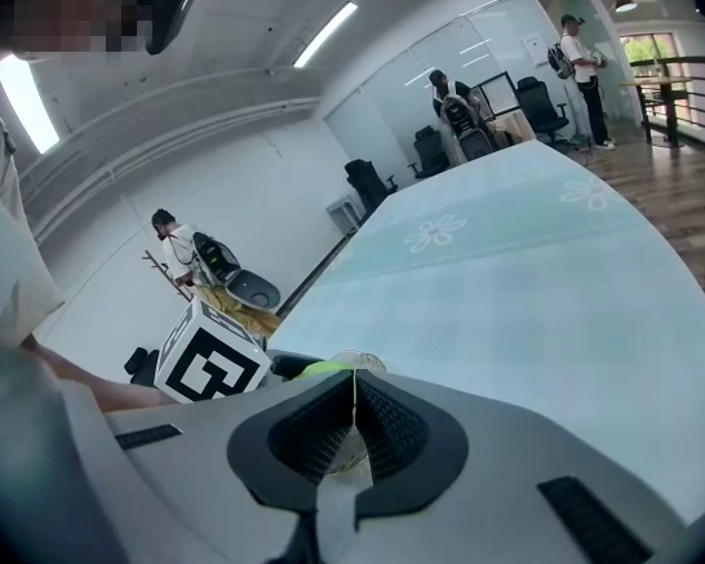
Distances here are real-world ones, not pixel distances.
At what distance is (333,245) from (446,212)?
328.3cm

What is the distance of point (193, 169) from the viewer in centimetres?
210.8

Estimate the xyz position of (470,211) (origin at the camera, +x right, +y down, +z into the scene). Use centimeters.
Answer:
(29.0, -17.3, 41.4)

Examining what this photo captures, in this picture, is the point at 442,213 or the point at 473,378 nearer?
the point at 473,378

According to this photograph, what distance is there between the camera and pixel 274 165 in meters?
2.886

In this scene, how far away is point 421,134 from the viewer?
2749 mm

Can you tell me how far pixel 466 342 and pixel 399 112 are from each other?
400.1 cm

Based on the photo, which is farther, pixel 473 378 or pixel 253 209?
pixel 253 209

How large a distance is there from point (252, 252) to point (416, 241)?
2.843 m

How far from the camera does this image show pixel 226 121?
2.049 m

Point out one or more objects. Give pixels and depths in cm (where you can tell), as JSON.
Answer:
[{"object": "bench", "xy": [528, 291], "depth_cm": 18.8}, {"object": "cabbage", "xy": [316, 368]}]

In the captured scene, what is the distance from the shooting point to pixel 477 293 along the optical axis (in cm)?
24.2

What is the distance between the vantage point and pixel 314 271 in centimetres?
341.4

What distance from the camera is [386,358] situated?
25.9 cm

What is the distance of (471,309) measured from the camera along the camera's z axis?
0.753ft

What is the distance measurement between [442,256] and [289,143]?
3.880m

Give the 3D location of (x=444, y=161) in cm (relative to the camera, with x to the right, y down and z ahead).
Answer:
(151.2, -196.8, 267.6)

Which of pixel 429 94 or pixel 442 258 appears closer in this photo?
pixel 442 258
